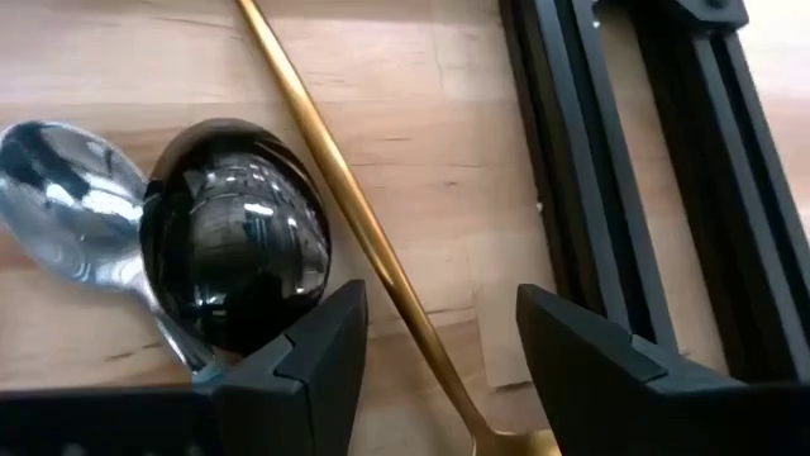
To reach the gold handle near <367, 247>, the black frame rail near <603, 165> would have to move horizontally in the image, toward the left.
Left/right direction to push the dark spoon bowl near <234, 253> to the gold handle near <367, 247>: right.
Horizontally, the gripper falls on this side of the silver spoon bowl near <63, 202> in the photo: right
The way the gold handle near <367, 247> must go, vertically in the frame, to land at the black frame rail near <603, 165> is up.
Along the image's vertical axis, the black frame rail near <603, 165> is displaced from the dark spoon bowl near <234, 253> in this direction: up.
